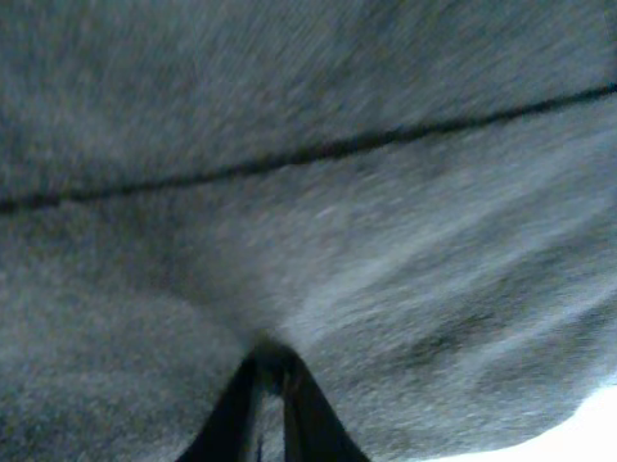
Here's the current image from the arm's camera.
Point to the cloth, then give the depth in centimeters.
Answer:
(x=262, y=257), 8.2 cm
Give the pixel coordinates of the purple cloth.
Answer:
There isn't a purple cloth in this view.
